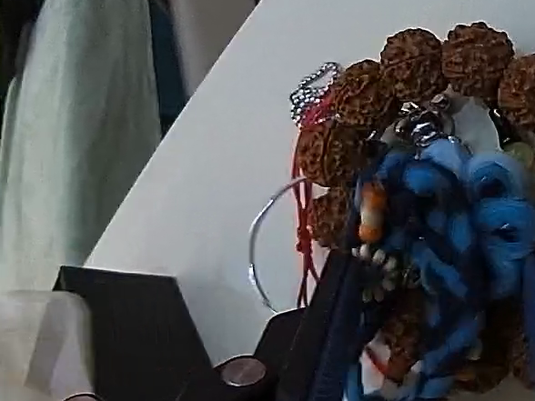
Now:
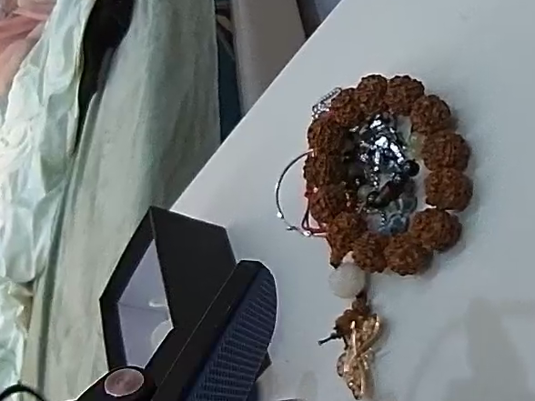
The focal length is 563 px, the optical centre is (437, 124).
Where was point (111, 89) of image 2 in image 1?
[30, 72]
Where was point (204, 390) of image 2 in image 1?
on the gripper
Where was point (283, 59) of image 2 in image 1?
[234, 19]
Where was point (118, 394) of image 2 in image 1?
on the gripper
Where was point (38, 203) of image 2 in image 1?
out of view
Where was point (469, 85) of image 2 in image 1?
out of view
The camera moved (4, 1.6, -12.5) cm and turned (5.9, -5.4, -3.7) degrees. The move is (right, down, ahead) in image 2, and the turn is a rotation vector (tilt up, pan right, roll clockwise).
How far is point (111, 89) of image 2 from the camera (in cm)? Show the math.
Match in image 1: (30, 72)
Lens distortion: too large to triangulate
Estimated depth ≈ 72.5 cm
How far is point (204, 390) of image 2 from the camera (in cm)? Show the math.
Match in image 1: it moves with the camera, so can't triangulate
Estimated depth ≈ 7.5 cm
